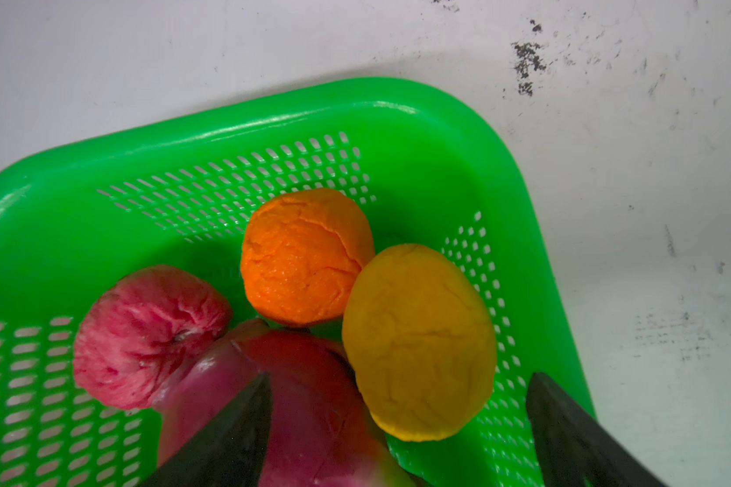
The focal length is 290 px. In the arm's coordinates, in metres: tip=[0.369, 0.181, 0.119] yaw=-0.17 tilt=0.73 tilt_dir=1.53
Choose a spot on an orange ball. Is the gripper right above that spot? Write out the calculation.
Orange ball: at (308, 243)
Going straight down, the gripper lands at: (406, 379)
Error right in the image ≈ -0.049 m
Error up in the image ≈ 0.050 m
Image right, in the arm's axes = (cos(yaw), sin(yaw)) = (cos(-0.17), sin(-0.17)) = (0.986, -0.169)
Image up, in the arm's axes = (-sin(yaw), cos(yaw)) = (0.169, 0.986)
Move = error right · image right + error up · image up = -0.049 · (0.986, -0.169) + 0.050 · (0.169, 0.986) = (-0.040, 0.058) m
New position = tip + move = (0.369, 0.181) + (-0.040, 0.058) = (0.329, 0.239) m
Length of the move = √((-0.040)² + 0.058²) = 0.070 m
Lined up (within 0.02 m)? 0.070 ≥ 0.02, so no
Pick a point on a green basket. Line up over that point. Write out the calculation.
Green basket: at (112, 205)
Going straight down, the gripper lands at: (406, 379)
Error right in the image ≈ -0.158 m
Error up in the image ≈ 0.069 m
Image right, in the arm's axes = (cos(yaw), sin(yaw)) = (cos(-0.17), sin(-0.17)) = (0.986, -0.169)
Image up, in the arm's axes = (-sin(yaw), cos(yaw)) = (0.169, 0.986)
Move = error right · image right + error up · image up = -0.158 · (0.986, -0.169) + 0.069 · (0.169, 0.986) = (-0.144, 0.095) m
New position = tip + move = (0.369, 0.181) + (-0.144, 0.095) = (0.225, 0.276) m
Length of the move = √((-0.144)² + 0.095²) = 0.173 m
Already lined up (within 0.02 m)? 0.173 ≥ 0.02, so no
